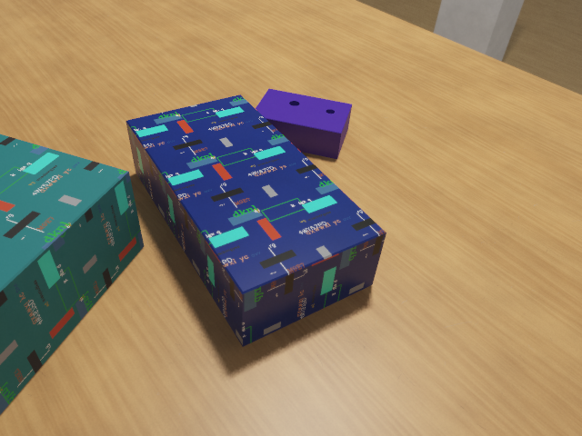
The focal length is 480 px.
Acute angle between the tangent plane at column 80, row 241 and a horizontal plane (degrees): 90°
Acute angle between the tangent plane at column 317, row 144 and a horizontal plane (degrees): 90°
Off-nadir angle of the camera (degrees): 48°
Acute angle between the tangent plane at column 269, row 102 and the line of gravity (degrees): 90°
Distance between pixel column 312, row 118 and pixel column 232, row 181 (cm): 13.1 cm
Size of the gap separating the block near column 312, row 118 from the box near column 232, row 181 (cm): 0.9 cm
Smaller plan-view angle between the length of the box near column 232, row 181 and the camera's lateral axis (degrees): 58°
